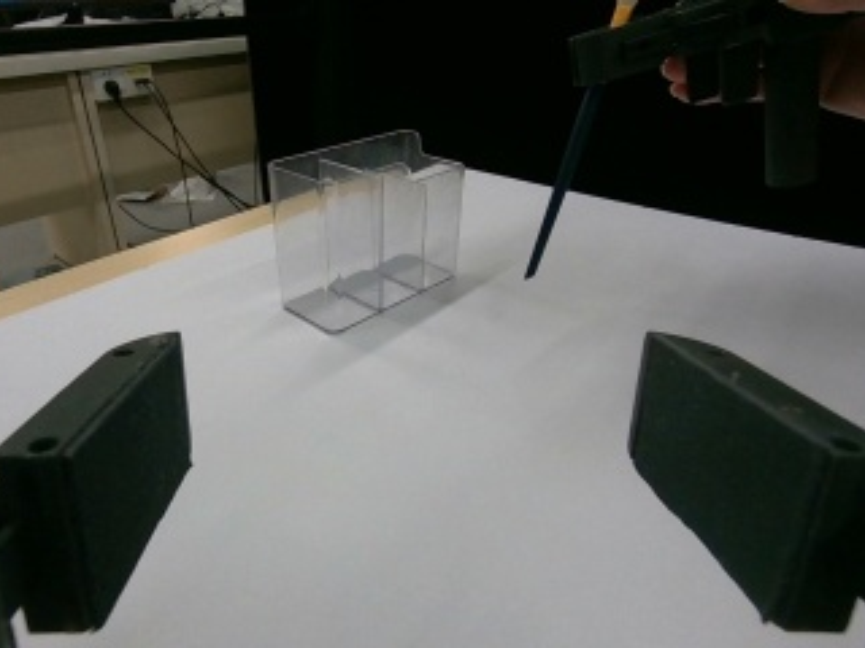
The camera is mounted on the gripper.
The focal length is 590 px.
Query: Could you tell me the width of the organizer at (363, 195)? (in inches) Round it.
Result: Approx. 5 inches
